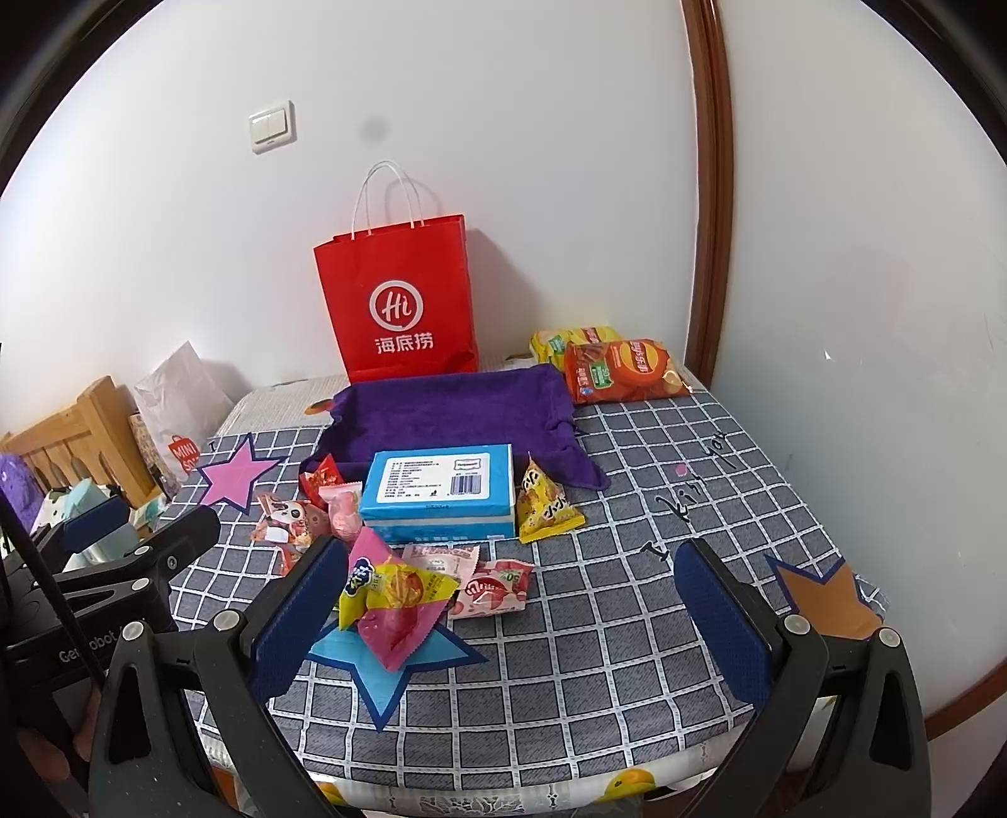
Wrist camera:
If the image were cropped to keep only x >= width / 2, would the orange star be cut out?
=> no
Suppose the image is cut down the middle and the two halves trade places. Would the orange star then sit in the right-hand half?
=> no
